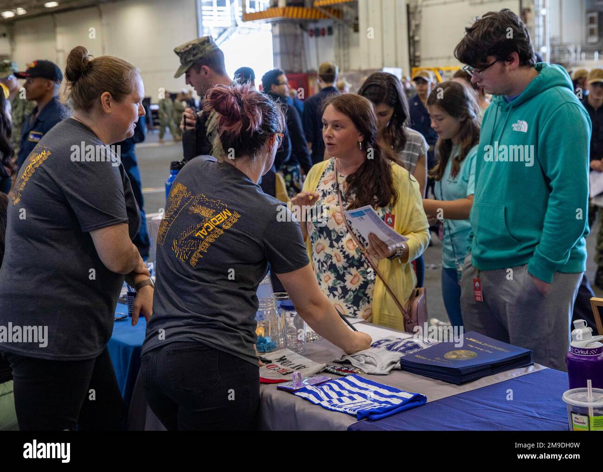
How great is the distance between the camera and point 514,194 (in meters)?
2.26

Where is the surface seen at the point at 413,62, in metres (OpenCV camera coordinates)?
(3.22, -5.02, 18.58)

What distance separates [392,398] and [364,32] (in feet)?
52.2

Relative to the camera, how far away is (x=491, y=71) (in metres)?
2.22

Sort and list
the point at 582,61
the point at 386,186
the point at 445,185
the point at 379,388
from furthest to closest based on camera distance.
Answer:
1. the point at 582,61
2. the point at 445,185
3. the point at 386,186
4. the point at 379,388

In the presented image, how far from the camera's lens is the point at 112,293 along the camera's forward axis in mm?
1925

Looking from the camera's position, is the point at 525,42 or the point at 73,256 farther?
the point at 525,42

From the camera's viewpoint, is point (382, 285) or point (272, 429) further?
point (382, 285)

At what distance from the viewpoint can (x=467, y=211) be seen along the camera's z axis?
9.55ft

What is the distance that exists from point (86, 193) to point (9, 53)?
3444cm

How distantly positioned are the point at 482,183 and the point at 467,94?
0.85 metres

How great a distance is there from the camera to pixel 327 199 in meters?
2.71

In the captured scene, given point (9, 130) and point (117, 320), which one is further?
point (9, 130)

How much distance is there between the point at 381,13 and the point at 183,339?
16.4 meters

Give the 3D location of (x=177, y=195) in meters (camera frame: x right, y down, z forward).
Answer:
(-0.34, -0.11, 1.75)

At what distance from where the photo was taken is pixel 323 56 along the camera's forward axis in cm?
2138

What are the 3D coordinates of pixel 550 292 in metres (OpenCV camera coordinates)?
(0.87, 0.20, 2.24)

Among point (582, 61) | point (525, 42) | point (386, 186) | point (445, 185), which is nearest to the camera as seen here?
point (525, 42)

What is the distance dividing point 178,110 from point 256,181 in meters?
20.0

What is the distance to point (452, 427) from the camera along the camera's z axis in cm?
152

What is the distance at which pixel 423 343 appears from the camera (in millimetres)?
2078

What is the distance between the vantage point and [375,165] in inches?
106

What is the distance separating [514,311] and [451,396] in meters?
0.74
